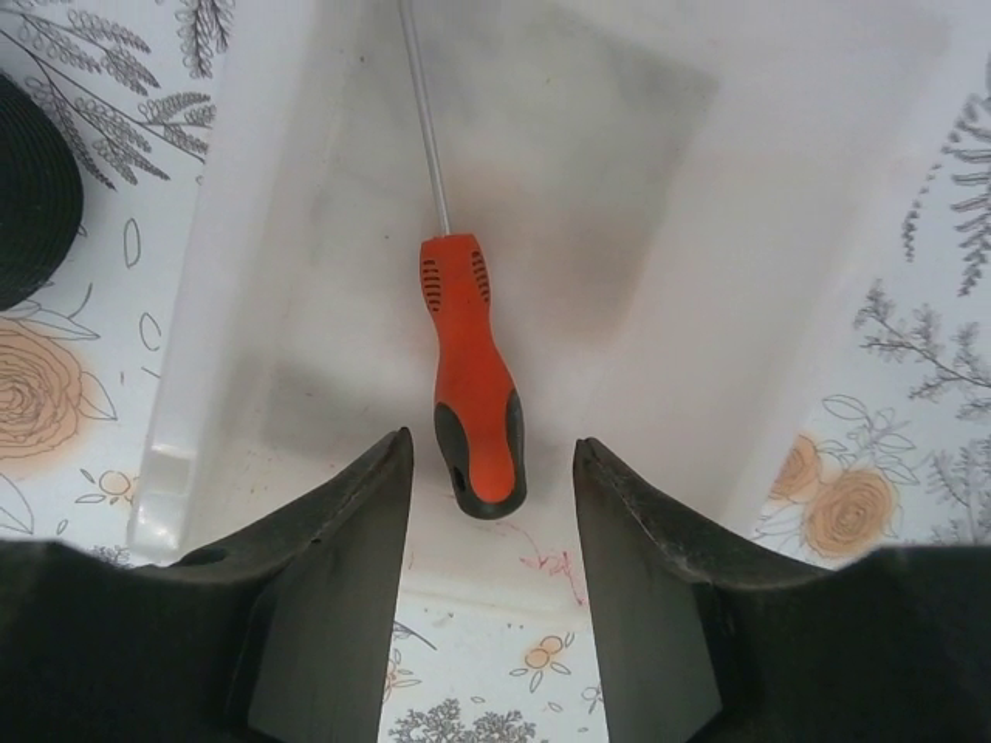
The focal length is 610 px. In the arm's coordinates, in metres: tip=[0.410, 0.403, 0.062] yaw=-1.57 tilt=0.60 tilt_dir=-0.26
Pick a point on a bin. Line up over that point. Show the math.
Bin: pixel (202, 387)
Where the gripper would land: (483, 425)
Gap right in the picture ≈ -0.079 m
Gap up in the picture ≈ 0.005 m
Picture right, in the arm's axes = (cos(yaw), sin(yaw)) = (cos(-1.57), sin(-1.57)) = (0.001, -1.000)
Picture up, in the arm's axes = (-sin(yaw), cos(yaw)) = (1.000, 0.001)
Move = gap right × picture right + gap up × picture up = -0.079 × (0.001, -1.000) + 0.005 × (1.000, 0.001) = (0.005, 0.079) m
New position = tip + move = (0.410, 0.403) + (0.005, 0.079) = (0.415, 0.482) m
Distance to move = √(0.005² + 0.079²) = 0.079 m
Lined up to begin with (within 0.02 m)? 0.079 ≥ 0.02, so no
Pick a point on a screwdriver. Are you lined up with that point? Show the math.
Screwdriver: pixel (473, 387)
Where the gripper would land: (483, 425)
Gap right in the picture ≈ -0.003 m
Gap up in the picture ≈ 0.010 m
Picture right, in the arm's axes = (cos(yaw), sin(yaw)) = (cos(-1.57), sin(-1.57)) = (0.001, -1.000)
Picture up, in the arm's axes = (-sin(yaw), cos(yaw)) = (1.000, 0.001)
Move = gap right × picture right + gap up × picture up = -0.003 × (0.001, -1.000) + 0.010 × (1.000, 0.001) = (0.010, 0.003) m
New position = tip + move = (0.410, 0.403) + (0.010, 0.003) = (0.420, 0.406) m
Distance to move = √(0.010² + 0.003²) = 0.010 m
Lined up (within 0.02 m)? 0.010 < 0.02, so yes
